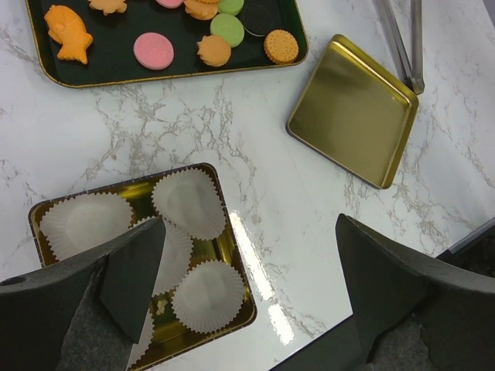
Would swinging the camera right bring the dark gold-rimmed tray seen at [172, 338] closer to the middle of the image? Answer: no
If I widen the canvas only on the side where the round orange biscuit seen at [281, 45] lies relative to the gripper, do I extend the left or right edge? Answer: right
